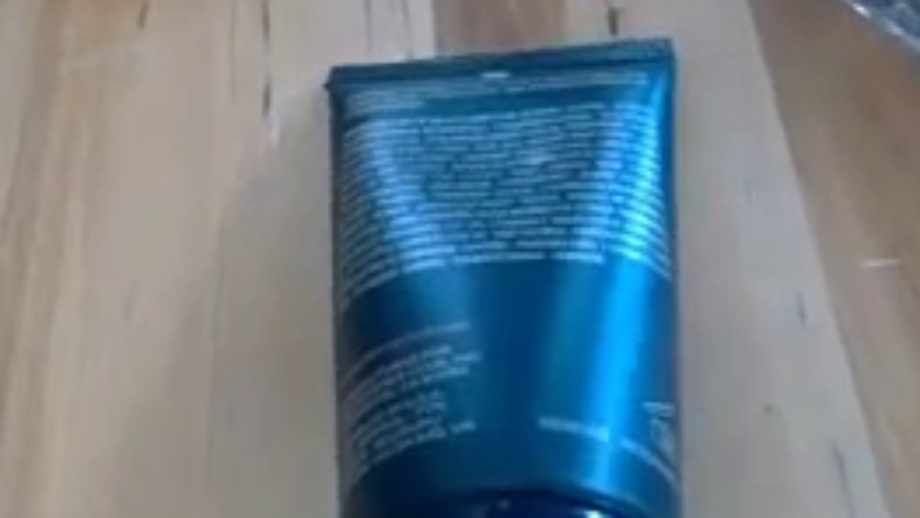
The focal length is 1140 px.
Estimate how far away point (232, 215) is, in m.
0.145
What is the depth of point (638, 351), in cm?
10.5
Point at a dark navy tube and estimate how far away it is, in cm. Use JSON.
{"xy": [498, 148], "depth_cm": 11.9}
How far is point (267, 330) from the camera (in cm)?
13.5
